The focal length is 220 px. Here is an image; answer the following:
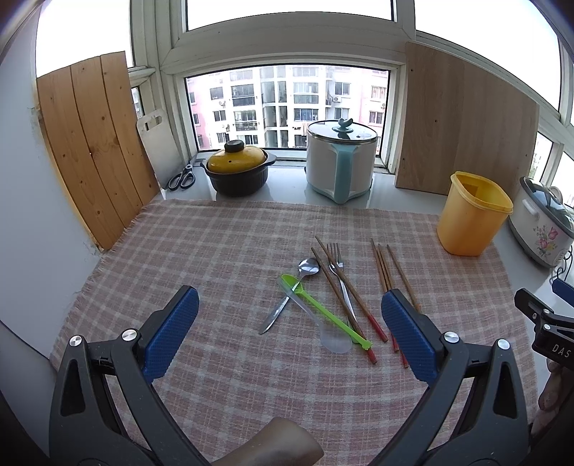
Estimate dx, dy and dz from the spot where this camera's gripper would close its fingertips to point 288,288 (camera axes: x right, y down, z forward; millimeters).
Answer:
(1, 60, 200)

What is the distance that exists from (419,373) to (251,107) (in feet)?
2.35

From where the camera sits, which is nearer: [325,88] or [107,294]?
[107,294]

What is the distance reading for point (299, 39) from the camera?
15.96 inches

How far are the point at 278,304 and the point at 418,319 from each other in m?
0.26

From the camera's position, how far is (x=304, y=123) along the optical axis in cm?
62.7

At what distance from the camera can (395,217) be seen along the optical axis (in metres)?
0.46

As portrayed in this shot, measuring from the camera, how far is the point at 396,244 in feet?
1.29

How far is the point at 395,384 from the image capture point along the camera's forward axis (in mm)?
208

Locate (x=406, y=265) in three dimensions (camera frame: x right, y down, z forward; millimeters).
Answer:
(215, 71, 354)

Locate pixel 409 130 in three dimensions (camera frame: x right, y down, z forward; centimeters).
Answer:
(30.9, -24.5, 46.4)

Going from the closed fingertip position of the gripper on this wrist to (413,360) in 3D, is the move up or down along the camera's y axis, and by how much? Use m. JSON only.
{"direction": "down", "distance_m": 0.020}

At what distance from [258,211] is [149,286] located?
0.28 m

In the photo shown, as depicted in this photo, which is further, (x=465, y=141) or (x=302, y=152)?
(x=302, y=152)

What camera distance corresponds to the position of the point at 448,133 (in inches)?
17.13

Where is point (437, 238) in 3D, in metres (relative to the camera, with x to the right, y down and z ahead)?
(0.324, 0.027, 0.399)

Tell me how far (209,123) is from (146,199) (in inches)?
12.98

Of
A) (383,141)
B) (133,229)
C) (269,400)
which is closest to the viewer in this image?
(269,400)

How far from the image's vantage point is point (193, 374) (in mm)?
229

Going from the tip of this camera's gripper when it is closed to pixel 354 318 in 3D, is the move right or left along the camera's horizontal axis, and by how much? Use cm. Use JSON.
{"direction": "right", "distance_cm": 9.4}

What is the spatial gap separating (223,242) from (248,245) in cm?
5.2

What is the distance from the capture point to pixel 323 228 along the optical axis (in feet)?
1.43

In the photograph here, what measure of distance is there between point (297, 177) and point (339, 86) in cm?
29.9

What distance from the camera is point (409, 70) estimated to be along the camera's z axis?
0.38m

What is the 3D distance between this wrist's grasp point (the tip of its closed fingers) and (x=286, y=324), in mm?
191

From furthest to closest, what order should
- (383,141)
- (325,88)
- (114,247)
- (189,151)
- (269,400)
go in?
(189,151), (383,141), (325,88), (114,247), (269,400)

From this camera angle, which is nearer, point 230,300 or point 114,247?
point 230,300
